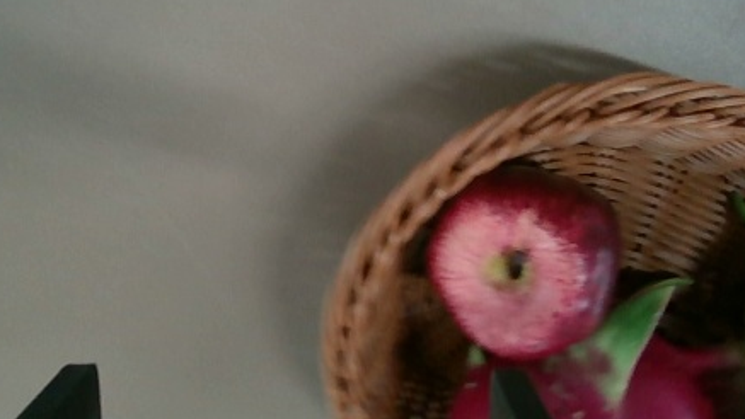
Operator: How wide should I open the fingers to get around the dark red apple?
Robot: About 67 mm across.
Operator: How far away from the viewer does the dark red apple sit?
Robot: Close to 240 mm.
